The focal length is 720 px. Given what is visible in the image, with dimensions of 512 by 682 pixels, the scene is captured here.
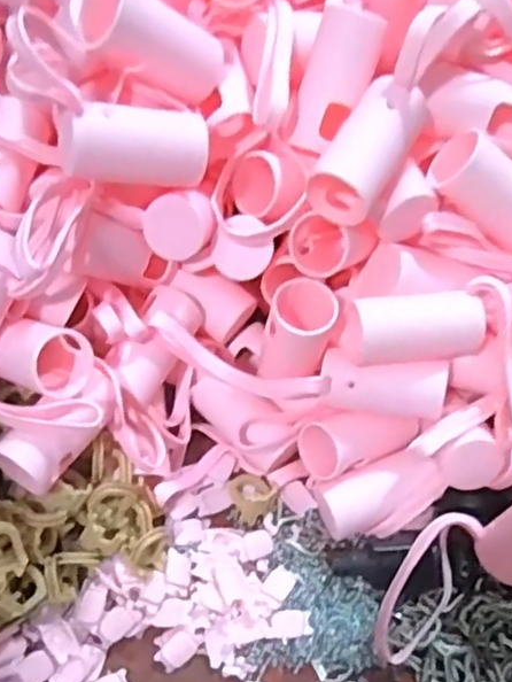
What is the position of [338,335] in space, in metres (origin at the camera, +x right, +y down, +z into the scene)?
(0.041, -0.001, 0.373)

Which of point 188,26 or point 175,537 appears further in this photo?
point 175,537

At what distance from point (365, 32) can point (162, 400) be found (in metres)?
0.20

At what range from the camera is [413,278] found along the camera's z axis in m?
0.36

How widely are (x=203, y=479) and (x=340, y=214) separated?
0.15 metres

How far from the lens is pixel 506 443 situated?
0.36m

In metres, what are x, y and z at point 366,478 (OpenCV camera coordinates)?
(0.057, 0.071, 0.365)

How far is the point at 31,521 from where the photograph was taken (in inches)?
13.06

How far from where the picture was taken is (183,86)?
34.8 cm

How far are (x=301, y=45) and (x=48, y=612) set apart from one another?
302 millimetres

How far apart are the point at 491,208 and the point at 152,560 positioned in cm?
24.2

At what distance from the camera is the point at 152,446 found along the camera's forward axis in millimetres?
366

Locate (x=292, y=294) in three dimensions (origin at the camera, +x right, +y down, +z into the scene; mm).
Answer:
(17, -21, 358)

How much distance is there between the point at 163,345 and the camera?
362 mm

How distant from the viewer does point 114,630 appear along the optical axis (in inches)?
13.34

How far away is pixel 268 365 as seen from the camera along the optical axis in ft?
1.23

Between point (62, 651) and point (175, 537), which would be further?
point (175, 537)

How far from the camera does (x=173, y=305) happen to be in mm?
368

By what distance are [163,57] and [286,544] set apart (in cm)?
24.1

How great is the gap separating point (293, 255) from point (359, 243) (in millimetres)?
36
